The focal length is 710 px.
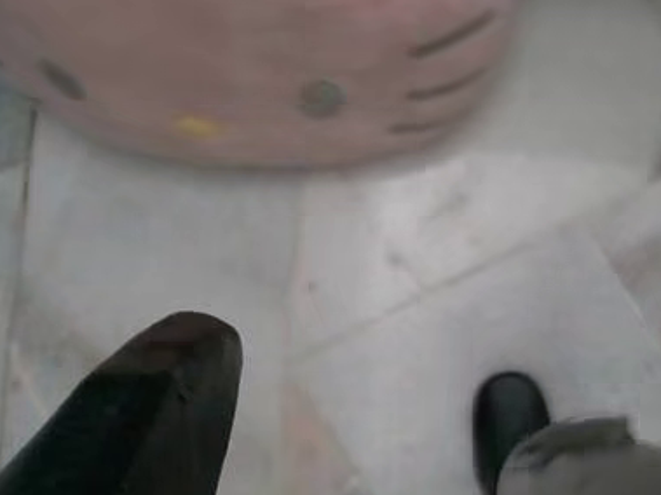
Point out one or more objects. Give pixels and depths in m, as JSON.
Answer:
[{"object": "pillow", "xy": [201, 14], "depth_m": 0.456}]

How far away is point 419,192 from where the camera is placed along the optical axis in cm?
63.9

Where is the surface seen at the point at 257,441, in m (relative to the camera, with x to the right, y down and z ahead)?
(-0.065, 0.175, 0.643)

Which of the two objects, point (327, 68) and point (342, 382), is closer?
point (327, 68)

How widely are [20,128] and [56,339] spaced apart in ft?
0.66

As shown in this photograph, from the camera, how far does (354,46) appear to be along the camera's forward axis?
0.47m

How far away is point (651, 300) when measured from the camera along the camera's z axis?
59.5 centimetres

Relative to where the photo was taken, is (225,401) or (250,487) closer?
(225,401)

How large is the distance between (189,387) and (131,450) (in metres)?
0.01

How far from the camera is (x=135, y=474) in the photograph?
65mm

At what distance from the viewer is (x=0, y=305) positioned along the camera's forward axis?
704 mm

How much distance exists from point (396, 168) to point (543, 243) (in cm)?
14.7

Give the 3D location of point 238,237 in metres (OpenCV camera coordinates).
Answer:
(-0.082, -0.009, 0.667)

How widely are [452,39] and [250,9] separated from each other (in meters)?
0.14

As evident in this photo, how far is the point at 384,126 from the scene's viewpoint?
1.825ft

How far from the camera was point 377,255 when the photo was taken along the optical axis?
0.64 m

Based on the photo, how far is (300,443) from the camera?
63.5 centimetres

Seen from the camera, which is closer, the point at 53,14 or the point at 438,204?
the point at 53,14
